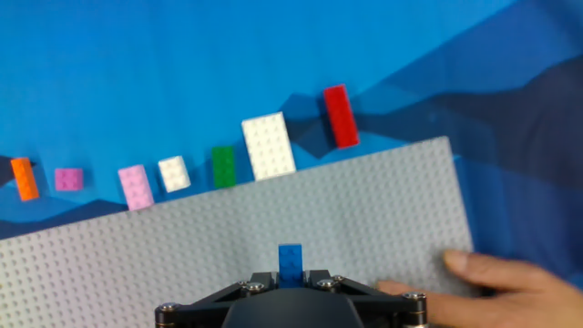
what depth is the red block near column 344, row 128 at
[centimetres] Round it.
The camera is 32 cm from the red block near column 344, row 128.
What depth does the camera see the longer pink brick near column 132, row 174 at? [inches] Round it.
12 in.
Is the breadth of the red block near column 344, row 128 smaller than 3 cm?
Yes.
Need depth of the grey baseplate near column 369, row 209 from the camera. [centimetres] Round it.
The depth is 33 cm.
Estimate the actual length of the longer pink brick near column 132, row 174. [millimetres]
It measures roughly 32 mm.
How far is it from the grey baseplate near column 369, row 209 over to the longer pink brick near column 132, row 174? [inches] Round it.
Around 7 in.
